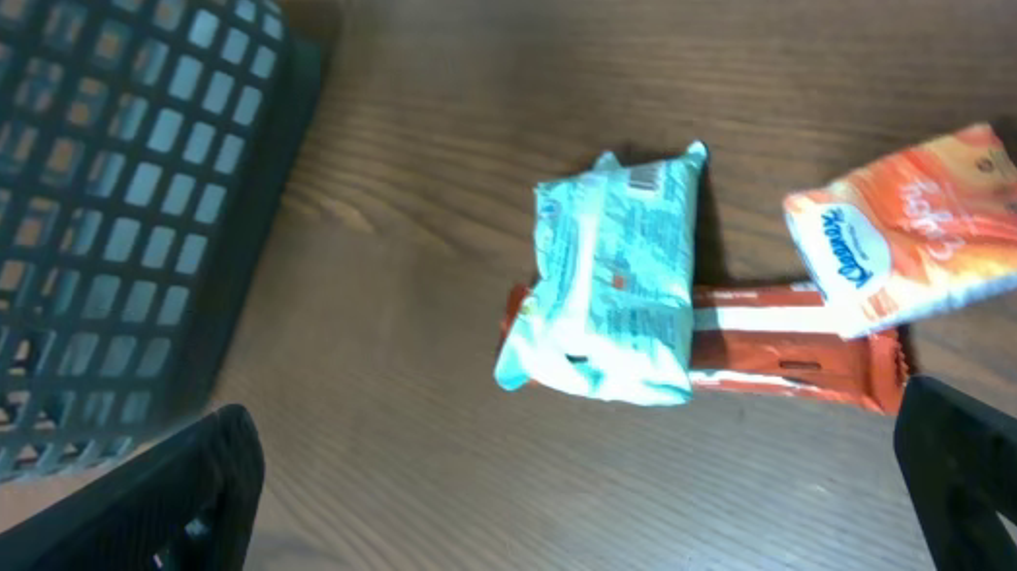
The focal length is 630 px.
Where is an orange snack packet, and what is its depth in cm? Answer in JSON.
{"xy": [924, 234], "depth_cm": 20.8}
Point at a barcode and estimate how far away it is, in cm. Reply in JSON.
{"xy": [643, 175], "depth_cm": 27.9}
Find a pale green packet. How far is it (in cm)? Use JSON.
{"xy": [600, 335], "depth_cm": 23.4}
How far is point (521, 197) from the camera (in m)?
0.350
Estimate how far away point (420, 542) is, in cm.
32.4
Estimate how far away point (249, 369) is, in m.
0.442
